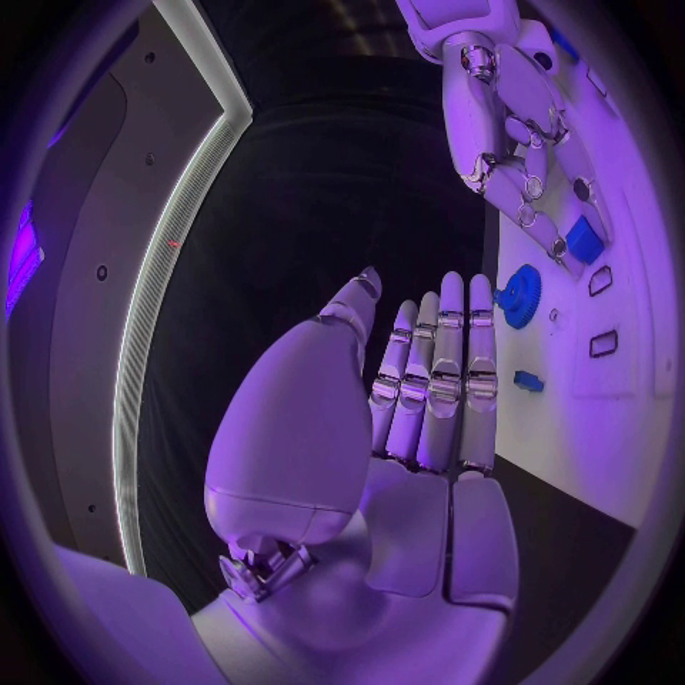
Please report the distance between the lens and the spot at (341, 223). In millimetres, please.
590 mm

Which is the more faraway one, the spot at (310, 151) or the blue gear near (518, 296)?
the spot at (310, 151)

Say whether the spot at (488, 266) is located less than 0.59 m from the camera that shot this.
yes

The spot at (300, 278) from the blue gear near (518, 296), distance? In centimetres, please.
56.9 cm

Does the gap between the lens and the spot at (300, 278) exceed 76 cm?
no

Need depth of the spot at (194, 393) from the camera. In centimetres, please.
67.1 cm

